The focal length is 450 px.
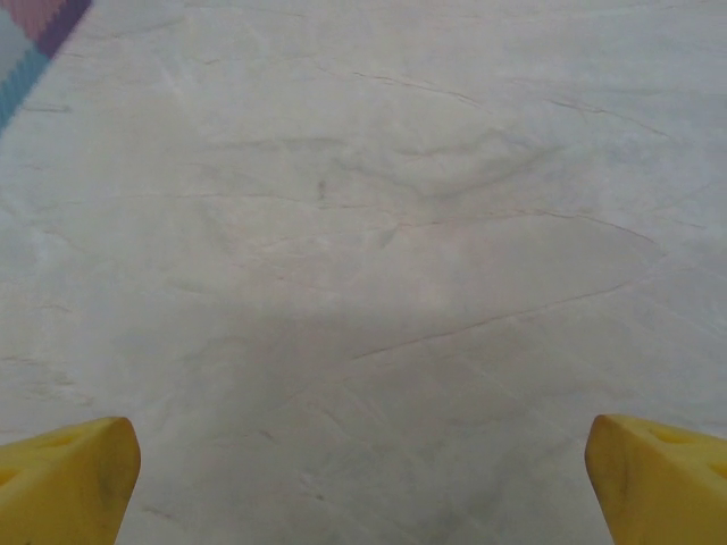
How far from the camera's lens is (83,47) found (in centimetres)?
31.3

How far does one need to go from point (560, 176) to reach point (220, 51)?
21.7 centimetres

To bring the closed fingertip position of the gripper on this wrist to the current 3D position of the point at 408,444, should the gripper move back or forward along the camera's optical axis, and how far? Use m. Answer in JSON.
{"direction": "forward", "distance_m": 0.051}

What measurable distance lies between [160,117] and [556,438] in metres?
0.25

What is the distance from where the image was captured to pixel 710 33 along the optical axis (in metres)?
0.21

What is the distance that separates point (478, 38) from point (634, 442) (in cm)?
22.4

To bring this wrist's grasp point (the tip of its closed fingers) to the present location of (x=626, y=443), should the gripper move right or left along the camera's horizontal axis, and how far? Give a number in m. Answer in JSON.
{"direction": "right", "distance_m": 0.049}

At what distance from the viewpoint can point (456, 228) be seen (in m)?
0.18

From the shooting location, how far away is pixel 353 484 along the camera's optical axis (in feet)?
0.46

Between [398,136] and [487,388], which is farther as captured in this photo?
[398,136]

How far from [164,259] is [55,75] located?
0.20m

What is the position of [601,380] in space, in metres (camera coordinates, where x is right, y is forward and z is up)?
(0.079, 0.142, -0.034)

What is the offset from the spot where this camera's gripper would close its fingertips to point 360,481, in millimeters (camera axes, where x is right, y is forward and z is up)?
(0, 48, -31)

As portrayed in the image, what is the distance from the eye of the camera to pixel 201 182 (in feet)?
0.73

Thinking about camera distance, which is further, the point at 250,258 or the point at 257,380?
the point at 250,258

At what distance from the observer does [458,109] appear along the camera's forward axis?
0.21 meters

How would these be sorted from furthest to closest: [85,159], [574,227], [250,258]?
[85,159], [250,258], [574,227]

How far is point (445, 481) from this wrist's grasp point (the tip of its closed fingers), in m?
0.06

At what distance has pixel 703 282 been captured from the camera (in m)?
0.15

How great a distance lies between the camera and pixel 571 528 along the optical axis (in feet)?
0.41

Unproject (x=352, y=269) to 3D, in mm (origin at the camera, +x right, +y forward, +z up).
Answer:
(-2, 180, 2)

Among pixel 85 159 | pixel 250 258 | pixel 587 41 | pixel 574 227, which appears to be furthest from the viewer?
pixel 85 159

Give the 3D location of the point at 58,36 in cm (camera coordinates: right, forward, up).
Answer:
(-25.9, 38.4, 20.6)

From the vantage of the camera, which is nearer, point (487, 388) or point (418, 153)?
point (487, 388)

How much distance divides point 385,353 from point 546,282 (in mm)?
64

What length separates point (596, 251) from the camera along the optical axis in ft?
0.54

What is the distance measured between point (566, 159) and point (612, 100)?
0.04m
